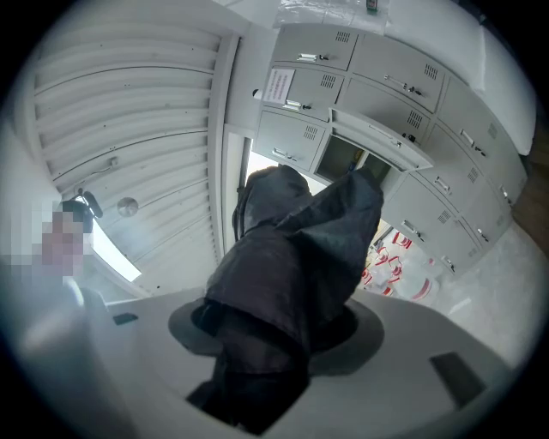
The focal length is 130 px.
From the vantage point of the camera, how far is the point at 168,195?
1.448 metres

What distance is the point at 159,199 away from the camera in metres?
1.342

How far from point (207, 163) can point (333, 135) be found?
178.0 centimetres

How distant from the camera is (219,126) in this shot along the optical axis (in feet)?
4.356

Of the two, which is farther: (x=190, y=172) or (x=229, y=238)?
(x=229, y=238)

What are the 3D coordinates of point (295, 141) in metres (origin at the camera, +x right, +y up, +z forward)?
(0.125, 0.444, 0.683)

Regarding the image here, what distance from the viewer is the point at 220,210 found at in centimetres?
225.0

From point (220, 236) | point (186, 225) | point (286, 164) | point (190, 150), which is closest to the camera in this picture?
point (286, 164)

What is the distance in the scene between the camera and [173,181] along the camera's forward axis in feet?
4.657

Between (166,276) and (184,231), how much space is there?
108.0 centimetres

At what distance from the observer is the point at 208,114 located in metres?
1.275

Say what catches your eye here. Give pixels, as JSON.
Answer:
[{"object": "umbrella", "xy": [292, 258]}]

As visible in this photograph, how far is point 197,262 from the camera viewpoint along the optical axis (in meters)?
2.745

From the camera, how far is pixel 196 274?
2.914 metres

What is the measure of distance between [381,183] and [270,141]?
78.5 cm

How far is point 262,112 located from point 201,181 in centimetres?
155.4

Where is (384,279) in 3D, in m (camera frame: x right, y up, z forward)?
(1.088, -0.608, 0.968)

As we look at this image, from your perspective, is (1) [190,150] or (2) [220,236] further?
(2) [220,236]
